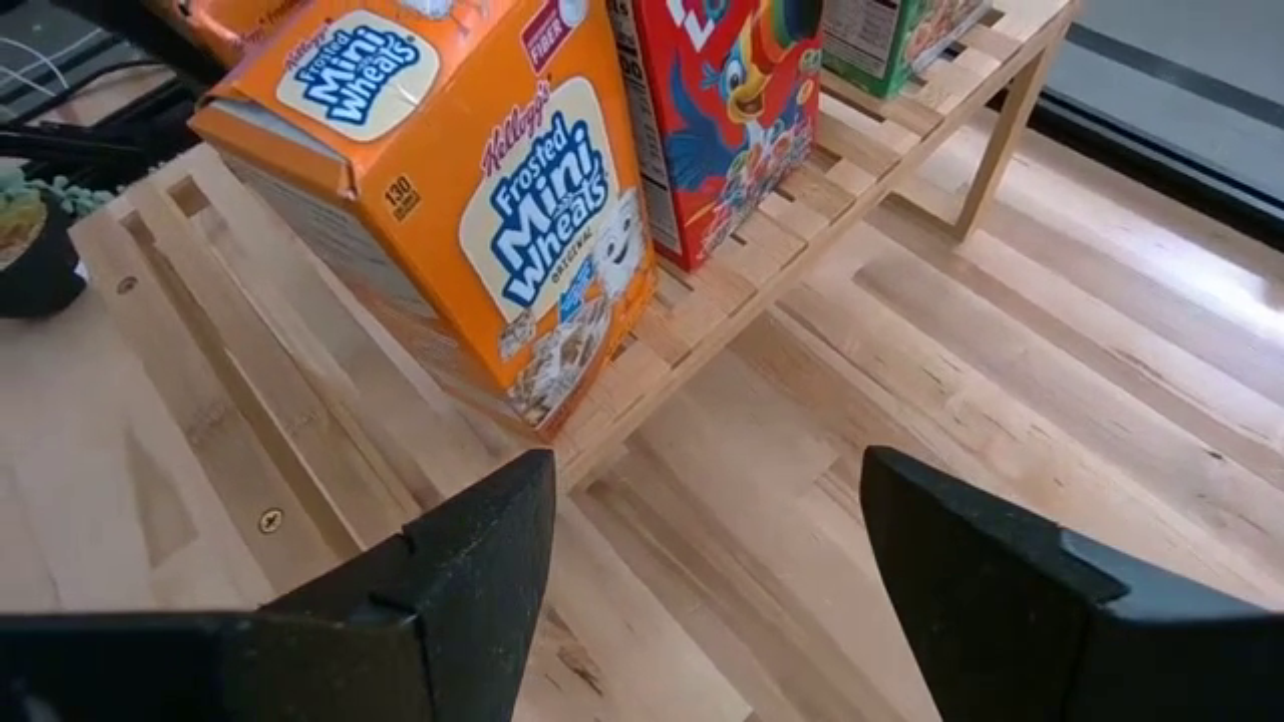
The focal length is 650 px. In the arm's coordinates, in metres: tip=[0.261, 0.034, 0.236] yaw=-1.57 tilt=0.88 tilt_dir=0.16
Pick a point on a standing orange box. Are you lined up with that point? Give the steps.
Standing orange box: pixel (484, 223)
Where the gripper would land if lowered vertically: (767, 638)
Error right in the picture ≈ -0.046 m
Error up in the picture ≈ 0.053 m
Picture right, in the arm's axes = (cos(yaw), sin(yaw)) = (cos(-1.57), sin(-1.57)) = (0.001, -1.000)
Picture up, in the arm's axes = (-sin(yaw), cos(yaw)) = (1.000, 0.001)
Move = error right * picture right + error up * picture up = -0.046 * (0.001, -1.000) + 0.053 * (1.000, 0.001) = (0.053, 0.046) m
Target = tip + move = (0.261, 0.034) + (0.053, 0.046) = (0.314, 0.080) m
Length of the move = sqrt(0.053^2 + 0.046^2) = 0.070 m
Lined up (within 0.02 m)? 0.070 >= 0.02, so no
